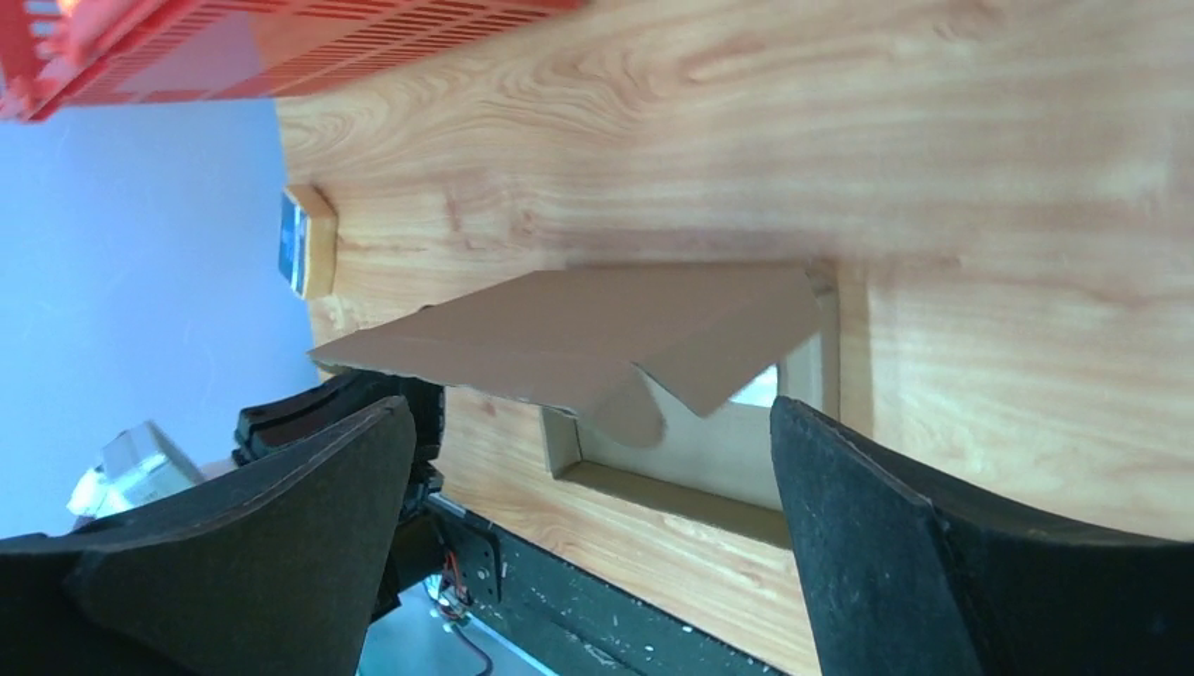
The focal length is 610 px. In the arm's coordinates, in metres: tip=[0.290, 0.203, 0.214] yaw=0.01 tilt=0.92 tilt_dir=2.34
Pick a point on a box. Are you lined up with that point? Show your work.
Box: at (632, 345)
Spot straight below the gripper: (862, 289)
Error right in the picture ~ -0.026 m
Error up in the picture ~ -0.002 m
Picture right, in the arm's axes = (cos(yaw), sin(yaw)) = (cos(0.01), sin(0.01)) = (1.000, 0.010)
Picture up, in the arm's axes = (-sin(yaw), cos(yaw)) = (-0.010, 1.000)
Move = error right * picture right + error up * picture up = -0.026 * (1.000, 0.010) + (-0.002) * (-0.010, 1.000) = (-0.026, -0.002) m
Goal = tip + move = (0.290, 0.203) + (-0.026, -0.002) = (0.264, 0.201) m
Distance to move = sqrt((-0.026)**2 + (-0.002)**2) = 0.026 m
Lined up (within 0.02 m)? 0.026 >= 0.02, so no
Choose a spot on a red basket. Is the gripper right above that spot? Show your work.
Red basket: at (97, 52)
Spot straight below the gripper: (862, 289)
Error right in the picture ~ -0.262 m
Error up in the picture ~ 0.111 m
Picture right, in the arm's axes = (cos(yaw), sin(yaw)) = (cos(0.01), sin(0.01)) = (1.000, 0.010)
Picture up, in the arm's axes = (-sin(yaw), cos(yaw)) = (-0.010, 1.000)
Move = error right * picture right + error up * picture up = -0.262 * (1.000, 0.010) + 0.111 * (-0.010, 1.000) = (-0.263, 0.108) m
Goal = tip + move = (0.290, 0.203) + (-0.263, 0.108) = (0.027, 0.311) m
Distance to move = sqrt((-0.263)**2 + 0.108**2) = 0.284 m
Lined up (within 0.02 m)? 0.284 >= 0.02, so no
